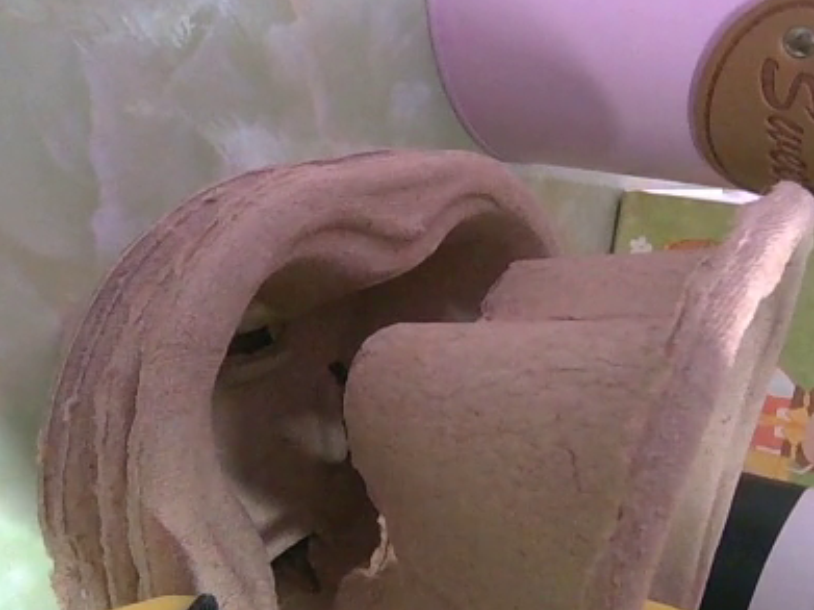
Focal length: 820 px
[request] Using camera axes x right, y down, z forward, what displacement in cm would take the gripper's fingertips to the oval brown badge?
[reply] [7.7, -7.3, 5.9]
